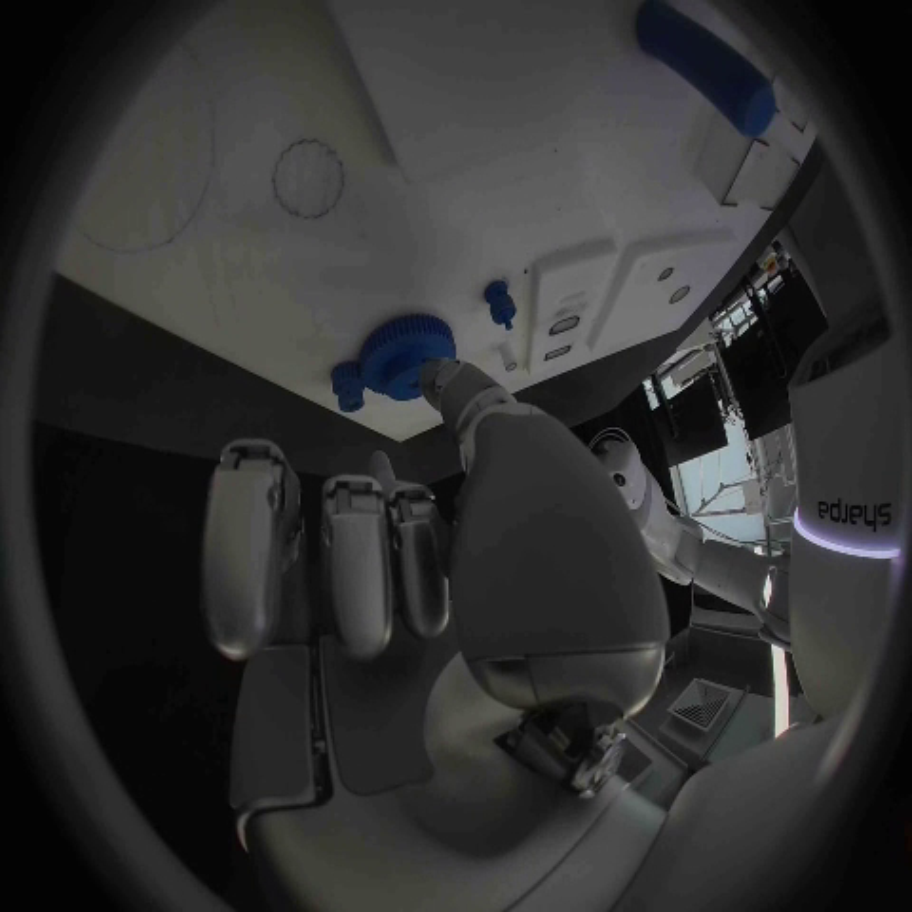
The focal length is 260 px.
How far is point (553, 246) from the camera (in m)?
0.11
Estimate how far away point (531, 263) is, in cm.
11.7
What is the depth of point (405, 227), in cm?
8.3
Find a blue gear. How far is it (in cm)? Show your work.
Pixel: (394, 356)
Edge pixels: (373, 389), (438, 317)
Apparent size = sqrt((438 - 373)**2 + (389 - 317)**2) = 97 px
Real size ~ 5.2 cm
Depth = focal length * real size / apparent size = 260 * 5.2 / 97 = 13.9 cm
